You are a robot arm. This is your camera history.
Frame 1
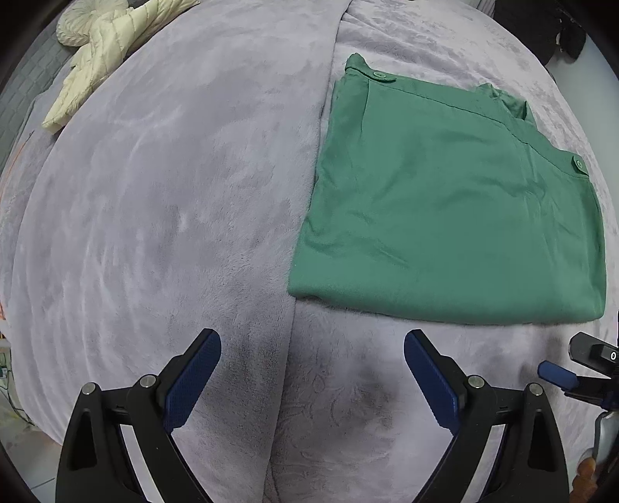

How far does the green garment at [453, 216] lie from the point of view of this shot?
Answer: 18.7 centimeters
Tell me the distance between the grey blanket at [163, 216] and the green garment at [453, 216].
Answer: 25.8 centimeters
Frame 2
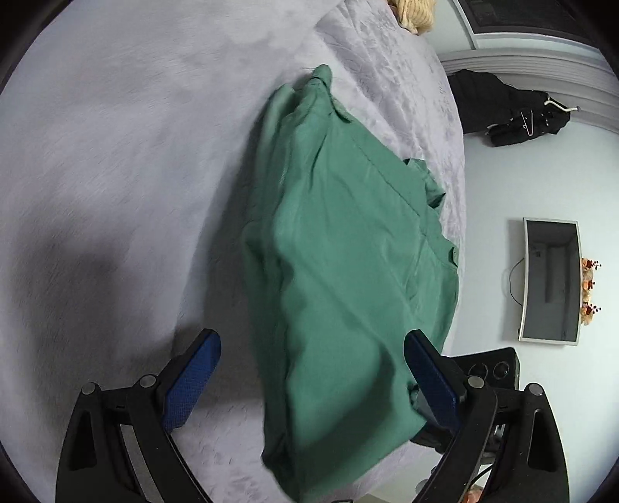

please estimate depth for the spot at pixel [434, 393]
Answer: 7.6 centimeters
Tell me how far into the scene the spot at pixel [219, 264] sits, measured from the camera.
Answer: 13.7 centimeters
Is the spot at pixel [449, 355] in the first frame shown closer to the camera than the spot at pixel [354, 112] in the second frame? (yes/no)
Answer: yes
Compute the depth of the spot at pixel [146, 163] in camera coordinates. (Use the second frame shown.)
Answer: 8.6 centimeters
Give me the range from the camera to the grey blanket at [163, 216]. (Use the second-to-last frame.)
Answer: 17.7 centimeters
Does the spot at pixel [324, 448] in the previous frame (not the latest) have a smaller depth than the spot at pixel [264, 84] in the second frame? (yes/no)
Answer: no
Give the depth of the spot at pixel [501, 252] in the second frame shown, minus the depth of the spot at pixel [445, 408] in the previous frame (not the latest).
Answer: 102.5 centimeters
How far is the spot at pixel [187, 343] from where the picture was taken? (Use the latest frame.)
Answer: 12.2 centimeters
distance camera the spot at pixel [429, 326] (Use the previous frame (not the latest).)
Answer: 18.2 centimeters
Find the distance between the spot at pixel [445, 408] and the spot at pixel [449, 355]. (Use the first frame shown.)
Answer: 13.6 centimeters
